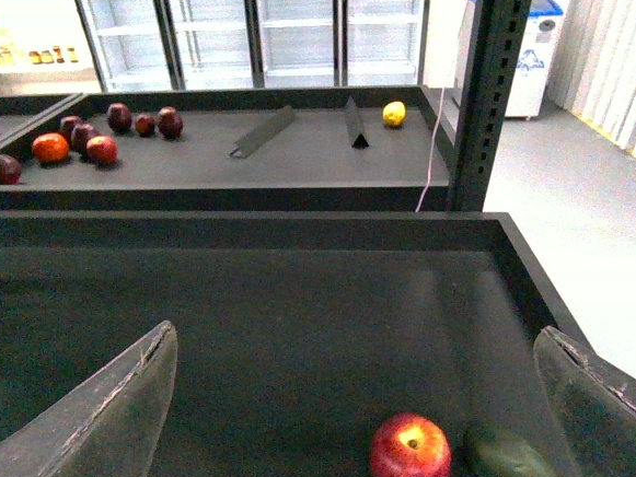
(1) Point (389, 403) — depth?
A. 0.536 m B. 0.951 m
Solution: A
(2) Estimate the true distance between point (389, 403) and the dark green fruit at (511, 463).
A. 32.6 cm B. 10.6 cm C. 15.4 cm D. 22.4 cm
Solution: C
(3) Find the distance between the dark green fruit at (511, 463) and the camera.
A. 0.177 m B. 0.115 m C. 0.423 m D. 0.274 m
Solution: C
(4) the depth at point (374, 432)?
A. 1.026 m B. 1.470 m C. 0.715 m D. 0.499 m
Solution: D
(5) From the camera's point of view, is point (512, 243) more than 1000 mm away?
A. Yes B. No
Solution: B
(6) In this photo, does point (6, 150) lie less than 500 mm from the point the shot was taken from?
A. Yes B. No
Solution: B
